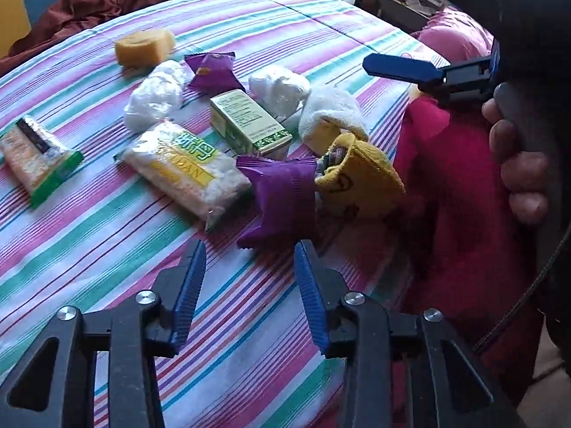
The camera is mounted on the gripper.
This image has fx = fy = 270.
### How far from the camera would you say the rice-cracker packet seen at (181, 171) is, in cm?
18.0 centimetres.

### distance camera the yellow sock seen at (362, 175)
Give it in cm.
14.9 centimetres.

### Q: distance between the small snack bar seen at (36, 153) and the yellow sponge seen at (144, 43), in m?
0.169 metres.

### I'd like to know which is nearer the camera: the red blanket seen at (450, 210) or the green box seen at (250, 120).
The red blanket.

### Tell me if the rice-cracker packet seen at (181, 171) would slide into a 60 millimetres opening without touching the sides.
Yes.

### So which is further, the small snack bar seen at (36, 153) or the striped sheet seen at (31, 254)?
The small snack bar.

